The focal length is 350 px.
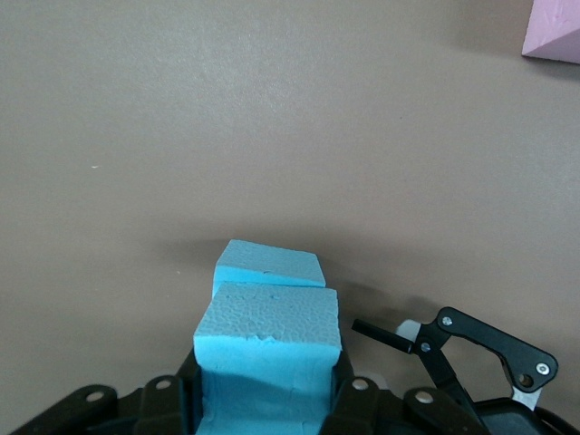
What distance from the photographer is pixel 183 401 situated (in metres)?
0.107

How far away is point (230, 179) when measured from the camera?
0.231m

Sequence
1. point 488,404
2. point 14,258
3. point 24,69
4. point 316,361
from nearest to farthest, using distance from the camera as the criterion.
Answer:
point 316,361 → point 488,404 → point 24,69 → point 14,258

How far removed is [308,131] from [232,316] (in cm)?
13.5

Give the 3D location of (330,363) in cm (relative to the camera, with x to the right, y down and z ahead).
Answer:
(1.4, 5.2, 12.7)

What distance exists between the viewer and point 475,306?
0.256 m

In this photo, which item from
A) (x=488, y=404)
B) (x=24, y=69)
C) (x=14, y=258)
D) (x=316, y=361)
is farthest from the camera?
(x=14, y=258)

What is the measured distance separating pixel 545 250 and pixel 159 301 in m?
0.278

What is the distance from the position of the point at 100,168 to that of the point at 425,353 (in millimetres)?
231

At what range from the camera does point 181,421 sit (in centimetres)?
9.0

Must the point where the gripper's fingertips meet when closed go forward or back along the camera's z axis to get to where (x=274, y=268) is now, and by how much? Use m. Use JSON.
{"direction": "forward", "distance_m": 0.029}

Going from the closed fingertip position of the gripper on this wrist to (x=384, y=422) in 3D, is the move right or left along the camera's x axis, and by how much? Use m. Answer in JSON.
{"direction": "right", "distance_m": 0.038}

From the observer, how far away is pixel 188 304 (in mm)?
245

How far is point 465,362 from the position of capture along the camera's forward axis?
0.865ft

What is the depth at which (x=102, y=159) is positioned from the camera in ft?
0.738

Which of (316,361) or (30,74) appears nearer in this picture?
(316,361)

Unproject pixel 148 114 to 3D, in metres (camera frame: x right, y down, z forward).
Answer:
(-0.092, -0.068, 0.221)

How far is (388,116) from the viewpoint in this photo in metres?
0.229

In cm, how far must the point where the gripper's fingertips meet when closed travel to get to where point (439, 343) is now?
10.0

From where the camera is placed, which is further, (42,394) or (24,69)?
(42,394)

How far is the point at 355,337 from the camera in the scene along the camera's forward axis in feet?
0.840

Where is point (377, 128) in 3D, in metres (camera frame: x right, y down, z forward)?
(0.056, -0.061, 0.230)

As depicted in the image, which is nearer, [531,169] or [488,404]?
[488,404]

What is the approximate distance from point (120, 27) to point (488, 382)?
14.03 inches

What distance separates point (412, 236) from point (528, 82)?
12.6 centimetres

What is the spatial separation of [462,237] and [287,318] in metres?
0.163

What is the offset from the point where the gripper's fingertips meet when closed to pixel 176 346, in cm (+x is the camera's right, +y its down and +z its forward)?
(-7.3, 2.7, 8.6)
